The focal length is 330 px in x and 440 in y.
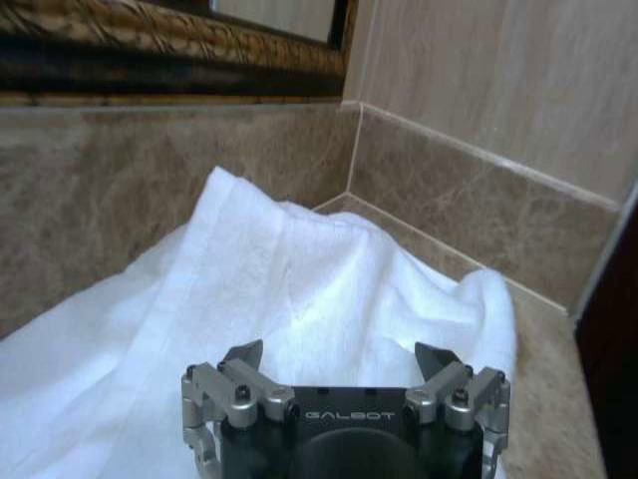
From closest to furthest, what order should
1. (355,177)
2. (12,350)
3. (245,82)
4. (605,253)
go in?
(12,350)
(245,82)
(605,253)
(355,177)

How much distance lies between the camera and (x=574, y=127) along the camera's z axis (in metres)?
0.422

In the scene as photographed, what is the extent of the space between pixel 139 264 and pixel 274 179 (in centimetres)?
18.6

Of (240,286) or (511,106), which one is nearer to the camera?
(240,286)

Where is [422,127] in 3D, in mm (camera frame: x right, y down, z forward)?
(157, -139, 516)

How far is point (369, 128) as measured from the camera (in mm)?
549

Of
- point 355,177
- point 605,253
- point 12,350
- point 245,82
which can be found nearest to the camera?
point 12,350

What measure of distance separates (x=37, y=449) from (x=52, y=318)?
0.075 m

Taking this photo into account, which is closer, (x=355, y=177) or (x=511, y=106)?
(x=511, y=106)

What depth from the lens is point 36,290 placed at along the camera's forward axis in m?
0.220

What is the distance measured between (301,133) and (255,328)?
261 millimetres

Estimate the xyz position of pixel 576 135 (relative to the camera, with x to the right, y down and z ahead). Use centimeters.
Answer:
(33.2, -10.6, 42.3)

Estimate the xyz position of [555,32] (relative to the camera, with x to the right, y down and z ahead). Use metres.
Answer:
(0.299, -0.204, 0.416)

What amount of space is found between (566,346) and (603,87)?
0.807 ft

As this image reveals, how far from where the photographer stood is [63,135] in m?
0.208

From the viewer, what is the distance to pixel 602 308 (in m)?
0.425

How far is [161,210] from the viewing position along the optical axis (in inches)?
11.15

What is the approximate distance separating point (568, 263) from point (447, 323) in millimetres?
320

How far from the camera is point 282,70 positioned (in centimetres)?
35.0

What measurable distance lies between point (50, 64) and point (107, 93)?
0.114 ft

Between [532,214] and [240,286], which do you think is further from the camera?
[532,214]

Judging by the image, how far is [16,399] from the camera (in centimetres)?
18.1

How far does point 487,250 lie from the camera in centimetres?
48.8
